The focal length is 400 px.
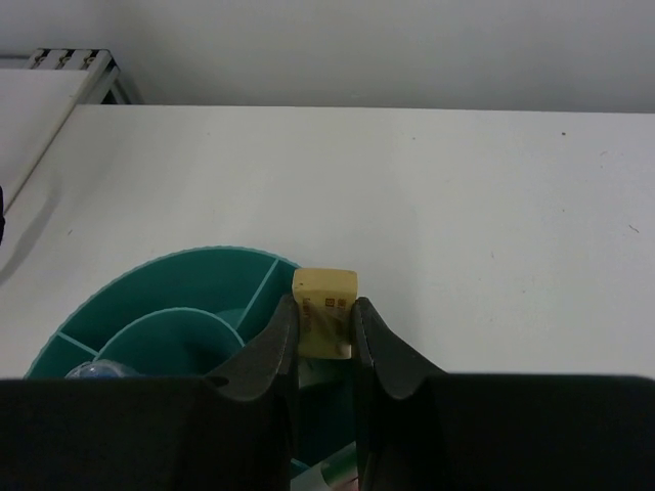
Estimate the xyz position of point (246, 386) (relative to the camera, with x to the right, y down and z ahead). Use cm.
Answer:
(-1.6, 2.4, 7.2)

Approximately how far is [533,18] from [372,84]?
180 millimetres

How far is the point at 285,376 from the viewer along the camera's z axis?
0.080 meters

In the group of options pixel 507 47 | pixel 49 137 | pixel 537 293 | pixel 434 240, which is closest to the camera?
pixel 537 293

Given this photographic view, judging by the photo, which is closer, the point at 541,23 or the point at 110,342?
the point at 110,342

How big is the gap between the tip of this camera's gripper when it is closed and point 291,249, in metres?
0.165

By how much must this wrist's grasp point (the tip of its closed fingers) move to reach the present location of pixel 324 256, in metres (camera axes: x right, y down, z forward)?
(-0.005, -0.017, 0.155)

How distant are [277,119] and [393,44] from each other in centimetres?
16.5

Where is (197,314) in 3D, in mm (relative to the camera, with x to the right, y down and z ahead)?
(-54, 25, 158)

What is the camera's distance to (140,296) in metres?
0.204

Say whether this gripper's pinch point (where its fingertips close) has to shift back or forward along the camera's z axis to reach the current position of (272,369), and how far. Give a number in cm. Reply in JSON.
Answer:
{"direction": "back", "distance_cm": 6.5}

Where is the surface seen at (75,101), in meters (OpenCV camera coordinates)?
(-0.271, -0.155, 0.415)

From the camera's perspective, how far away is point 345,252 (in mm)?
305

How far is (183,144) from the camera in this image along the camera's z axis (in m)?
0.377

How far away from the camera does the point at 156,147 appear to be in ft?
1.235

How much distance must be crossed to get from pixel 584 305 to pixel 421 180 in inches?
6.01

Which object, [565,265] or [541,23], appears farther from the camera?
[541,23]

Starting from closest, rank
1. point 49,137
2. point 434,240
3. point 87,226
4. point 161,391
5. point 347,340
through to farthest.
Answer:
point 161,391
point 347,340
point 434,240
point 87,226
point 49,137

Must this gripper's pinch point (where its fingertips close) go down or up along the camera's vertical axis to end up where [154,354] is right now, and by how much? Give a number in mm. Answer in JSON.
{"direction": "down", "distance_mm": 22}

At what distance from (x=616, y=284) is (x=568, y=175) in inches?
4.02

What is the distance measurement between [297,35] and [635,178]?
1.177ft

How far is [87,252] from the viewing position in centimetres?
31.6

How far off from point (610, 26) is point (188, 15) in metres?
0.443

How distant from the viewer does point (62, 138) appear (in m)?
0.389

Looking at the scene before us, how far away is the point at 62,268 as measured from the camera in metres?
0.309

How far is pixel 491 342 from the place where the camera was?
0.862 feet

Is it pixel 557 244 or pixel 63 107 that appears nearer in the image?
pixel 557 244
